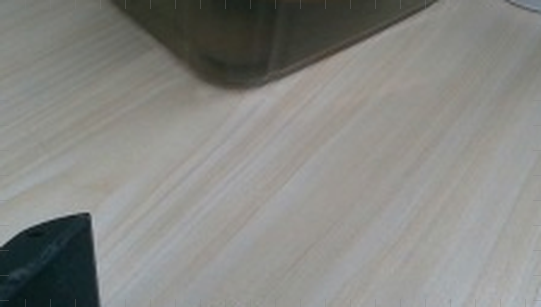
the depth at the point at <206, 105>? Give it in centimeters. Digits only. 24.2
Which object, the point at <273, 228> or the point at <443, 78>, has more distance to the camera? point at <443, 78>
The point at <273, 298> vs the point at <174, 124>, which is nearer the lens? point at <273, 298>
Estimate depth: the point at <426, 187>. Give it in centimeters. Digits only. 22.2
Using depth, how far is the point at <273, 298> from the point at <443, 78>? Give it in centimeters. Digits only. 16.3
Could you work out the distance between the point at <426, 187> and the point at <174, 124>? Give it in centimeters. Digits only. 11.1
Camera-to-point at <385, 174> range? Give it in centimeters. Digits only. 22.5
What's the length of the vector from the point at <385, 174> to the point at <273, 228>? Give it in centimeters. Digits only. 5.8
